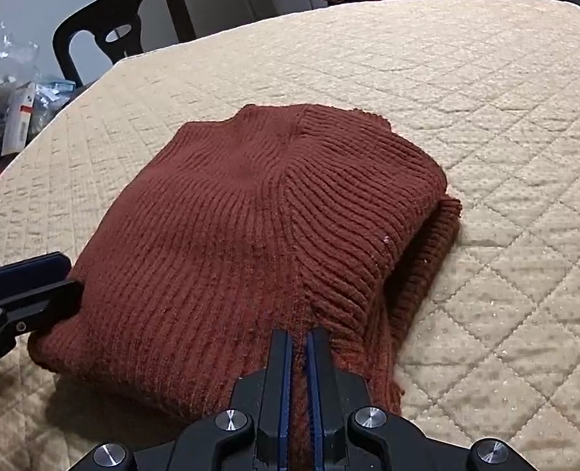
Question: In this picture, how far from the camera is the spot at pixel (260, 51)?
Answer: 19 in

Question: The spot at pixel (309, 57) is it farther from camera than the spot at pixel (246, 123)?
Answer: yes

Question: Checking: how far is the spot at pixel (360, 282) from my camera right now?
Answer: 5 in

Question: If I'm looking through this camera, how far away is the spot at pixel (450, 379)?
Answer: 5 in

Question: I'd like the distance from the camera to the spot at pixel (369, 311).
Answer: 5 in

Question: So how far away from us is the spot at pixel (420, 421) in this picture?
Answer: 5 in

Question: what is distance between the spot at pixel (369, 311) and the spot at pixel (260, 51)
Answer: 18 in

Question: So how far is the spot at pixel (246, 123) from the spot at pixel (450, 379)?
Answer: 8 in

